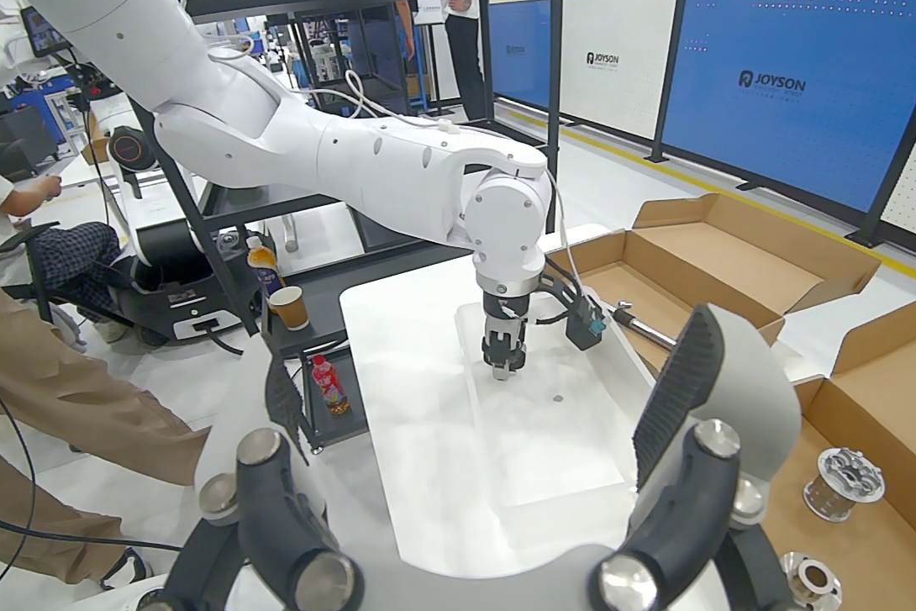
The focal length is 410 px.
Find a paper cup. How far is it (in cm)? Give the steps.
Position in the image: (288, 302)
Opposite edges: (283, 287), (292, 329)
Size in the image = sqrt((292 - 283)**2 + (329 - 287)**2) = 43 px
Actual size ~ 11.7 cm
Distance = focal length * actual size / size in the image = 410 * 11.7 / 43 = 111.6 cm
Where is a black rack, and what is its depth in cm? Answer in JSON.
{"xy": [284, 200], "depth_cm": 87.4}
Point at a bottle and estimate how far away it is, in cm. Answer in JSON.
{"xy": [325, 376], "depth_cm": 117.1}
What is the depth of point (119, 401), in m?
0.92
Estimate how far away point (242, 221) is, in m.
0.85
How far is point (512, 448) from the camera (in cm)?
45.8
